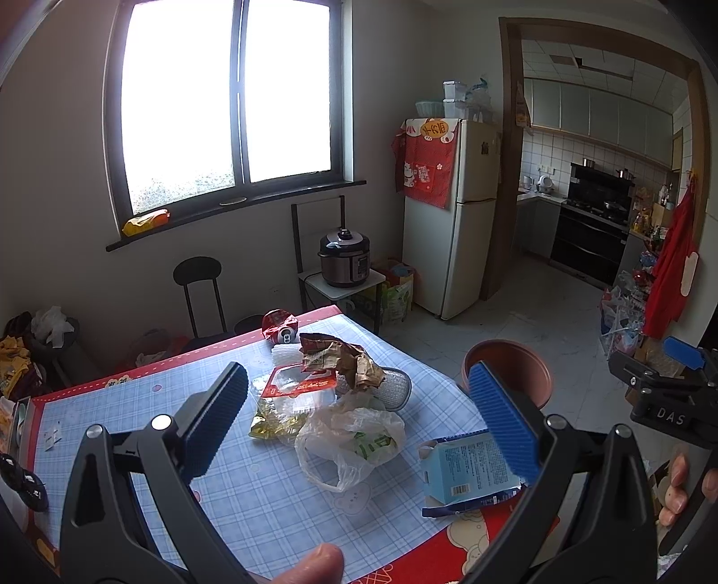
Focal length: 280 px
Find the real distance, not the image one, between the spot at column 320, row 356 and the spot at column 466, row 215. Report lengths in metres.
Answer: roughly 1.43 m
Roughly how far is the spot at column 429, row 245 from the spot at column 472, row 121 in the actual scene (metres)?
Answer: roughly 0.87 m
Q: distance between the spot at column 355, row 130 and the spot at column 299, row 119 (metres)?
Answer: roughly 0.36 m
